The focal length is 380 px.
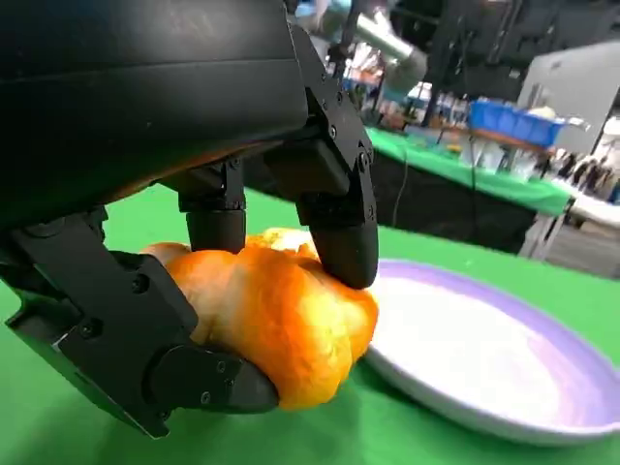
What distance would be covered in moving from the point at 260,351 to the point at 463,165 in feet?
3.141

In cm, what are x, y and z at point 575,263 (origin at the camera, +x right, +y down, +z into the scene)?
(232.9, 26.9, 337.5)

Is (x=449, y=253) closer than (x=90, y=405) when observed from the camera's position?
No

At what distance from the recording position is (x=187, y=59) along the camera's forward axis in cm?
6.5

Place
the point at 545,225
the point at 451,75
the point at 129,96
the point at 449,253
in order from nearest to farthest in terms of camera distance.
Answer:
the point at 129,96
the point at 449,253
the point at 545,225
the point at 451,75

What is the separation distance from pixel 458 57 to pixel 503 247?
1742mm

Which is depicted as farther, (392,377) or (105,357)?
(392,377)

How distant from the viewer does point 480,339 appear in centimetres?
29.4

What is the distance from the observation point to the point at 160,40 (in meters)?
0.062

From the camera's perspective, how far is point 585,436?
182 millimetres

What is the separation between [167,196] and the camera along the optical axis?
45.6cm

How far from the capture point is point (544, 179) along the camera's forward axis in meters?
1.114

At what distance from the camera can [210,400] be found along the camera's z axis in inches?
3.76

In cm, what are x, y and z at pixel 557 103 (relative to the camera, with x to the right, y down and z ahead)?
(87.5, -47.5, 136.4)

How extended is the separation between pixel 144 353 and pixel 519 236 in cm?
108.4

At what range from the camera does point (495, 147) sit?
990 millimetres

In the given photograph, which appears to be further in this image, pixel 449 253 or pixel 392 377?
pixel 449 253

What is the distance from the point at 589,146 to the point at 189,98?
1433 mm

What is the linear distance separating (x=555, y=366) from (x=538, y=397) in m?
0.048

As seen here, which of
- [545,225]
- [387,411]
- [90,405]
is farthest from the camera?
[545,225]

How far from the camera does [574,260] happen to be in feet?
11.414

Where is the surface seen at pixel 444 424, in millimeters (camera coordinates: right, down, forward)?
(67, 100, 198)

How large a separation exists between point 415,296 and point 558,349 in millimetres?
113
